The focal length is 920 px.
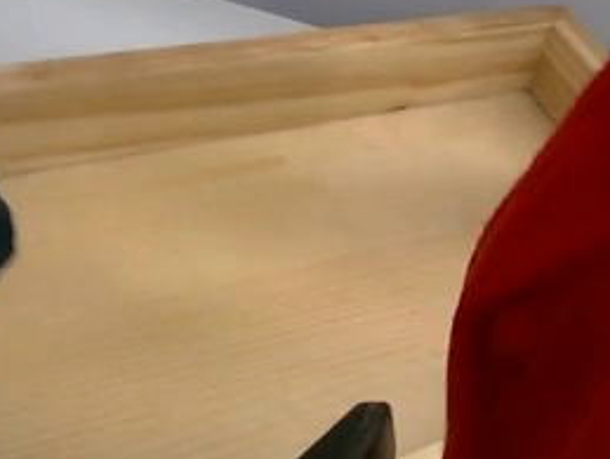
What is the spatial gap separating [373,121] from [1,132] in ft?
0.585

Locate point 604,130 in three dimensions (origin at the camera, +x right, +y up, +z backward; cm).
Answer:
(2.6, 0.9, -7.7)

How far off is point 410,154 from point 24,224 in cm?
18.6

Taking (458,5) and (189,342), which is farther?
(458,5)

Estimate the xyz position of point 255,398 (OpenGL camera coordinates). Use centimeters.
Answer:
(-1.9, -6.6, -36.4)

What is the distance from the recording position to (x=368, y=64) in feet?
1.525

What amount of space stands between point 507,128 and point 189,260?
0.647 ft

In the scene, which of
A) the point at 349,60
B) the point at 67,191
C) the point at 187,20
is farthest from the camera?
the point at 187,20

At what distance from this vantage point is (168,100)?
1.418ft

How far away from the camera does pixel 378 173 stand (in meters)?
0.462

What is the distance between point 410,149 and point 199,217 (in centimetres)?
12.0

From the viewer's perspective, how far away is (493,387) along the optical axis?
0.088 meters

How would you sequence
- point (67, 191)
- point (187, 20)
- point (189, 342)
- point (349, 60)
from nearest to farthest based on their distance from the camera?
1. point (189, 342)
2. point (67, 191)
3. point (349, 60)
4. point (187, 20)

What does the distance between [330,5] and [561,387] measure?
529 millimetres

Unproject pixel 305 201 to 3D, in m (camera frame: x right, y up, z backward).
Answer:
(0.001, 0.013, -0.442)

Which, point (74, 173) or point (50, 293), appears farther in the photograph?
point (74, 173)

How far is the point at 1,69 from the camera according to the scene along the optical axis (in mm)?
400

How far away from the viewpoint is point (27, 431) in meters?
0.342

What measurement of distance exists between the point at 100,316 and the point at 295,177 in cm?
11.9

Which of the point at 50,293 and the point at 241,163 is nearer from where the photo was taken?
the point at 50,293

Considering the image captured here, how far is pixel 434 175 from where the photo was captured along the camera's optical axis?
0.467m

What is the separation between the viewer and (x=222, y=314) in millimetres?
390

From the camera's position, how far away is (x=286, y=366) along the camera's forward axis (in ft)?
1.234
